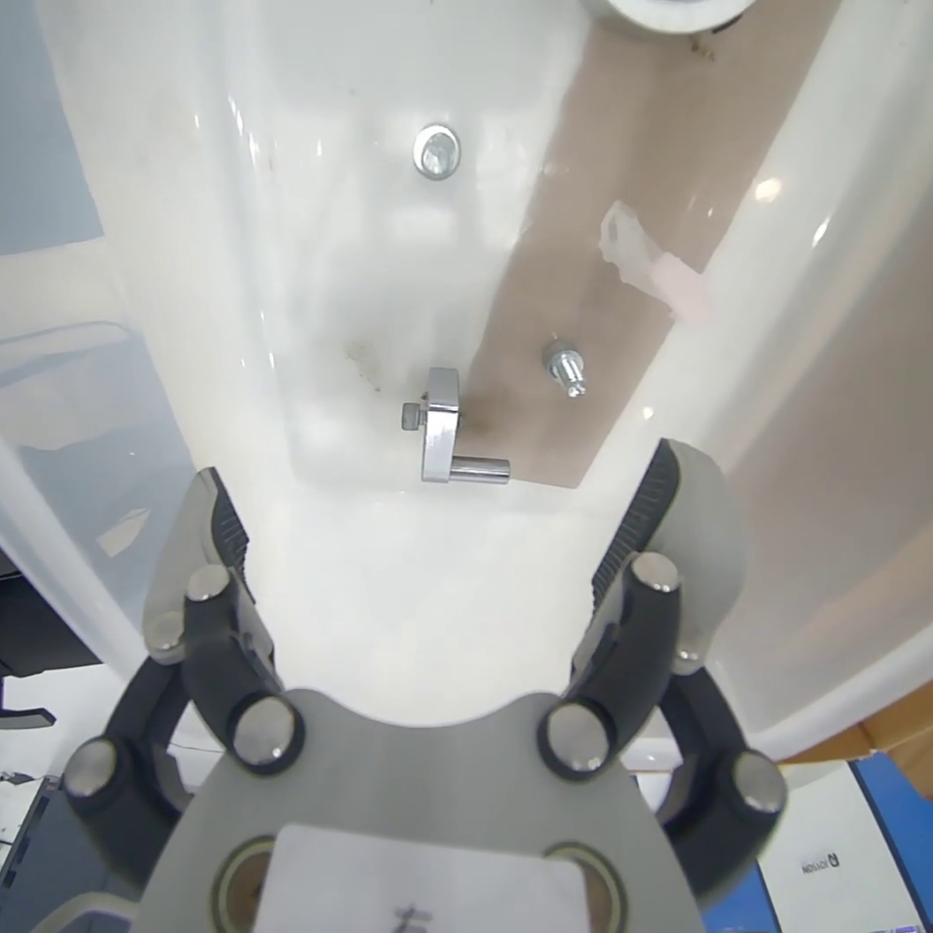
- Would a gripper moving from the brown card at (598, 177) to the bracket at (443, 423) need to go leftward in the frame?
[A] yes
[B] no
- A
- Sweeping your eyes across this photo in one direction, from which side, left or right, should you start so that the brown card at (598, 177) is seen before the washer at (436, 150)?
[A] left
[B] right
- B
